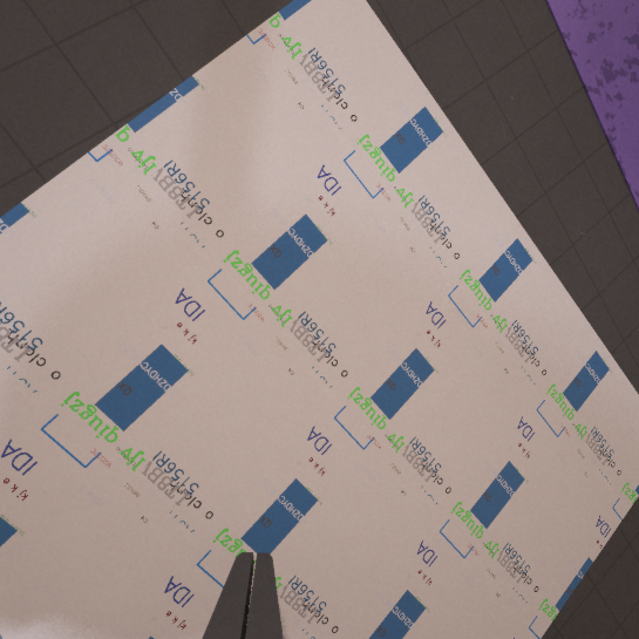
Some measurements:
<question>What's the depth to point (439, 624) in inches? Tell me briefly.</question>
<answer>Point (439, 624) sits 5.9 inches from the camera.</answer>
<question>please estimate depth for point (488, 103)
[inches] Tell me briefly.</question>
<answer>The distance between the lens and point (488, 103) is 6.1 inches.</answer>
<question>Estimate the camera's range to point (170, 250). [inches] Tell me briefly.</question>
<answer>The depth at point (170, 250) is 4.8 inches.</answer>
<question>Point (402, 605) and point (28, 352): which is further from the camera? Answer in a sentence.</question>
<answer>Of point (402, 605) and point (28, 352), the camera is farther from point (402, 605).</answer>
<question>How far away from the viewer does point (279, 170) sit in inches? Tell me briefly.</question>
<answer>The depth of point (279, 170) is 5.2 inches.</answer>
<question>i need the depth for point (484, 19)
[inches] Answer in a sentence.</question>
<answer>Seen from the camera, point (484, 19) lies at a depth of 6.1 inches.</answer>
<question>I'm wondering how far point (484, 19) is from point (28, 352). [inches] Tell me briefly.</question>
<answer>Point (28, 352) and point (484, 19) sit about 6.6 inches from each other.</answer>
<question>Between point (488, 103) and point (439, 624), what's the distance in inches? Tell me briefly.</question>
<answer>Going straight from point (488, 103) to point (439, 624) covers 6.7 inches.</answer>
